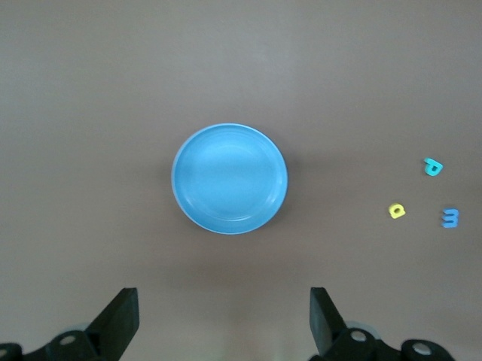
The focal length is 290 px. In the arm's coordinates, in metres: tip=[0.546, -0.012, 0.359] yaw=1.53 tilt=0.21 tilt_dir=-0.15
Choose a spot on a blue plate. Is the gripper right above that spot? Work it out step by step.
Blue plate: pixel (230, 178)
Going straight down, the gripper lands at: (241, 159)
Error right in the image ≈ -0.022 m
Error up in the image ≈ -0.034 m
Image right, in the arm's axes = (cos(yaw), sin(yaw)) = (cos(1.53), sin(1.53)) = (0.041, 0.999)
Image up, in the arm's axes = (-sin(yaw), cos(yaw)) = (-0.999, 0.041)
Move = error right × image right + error up × image up = -0.022 × (0.041, 0.999) + (-0.034) × (-0.999, 0.041) = (0.033, -0.023) m
Goal = tip + move = (0.546, -0.012) + (0.033, -0.023) = (0.579, -0.035) m
Distance to move = √(0.033² + (-0.023)²) = 0.040 m
Lined up (within 0.02 m)? 0.040 ≥ 0.02, so no
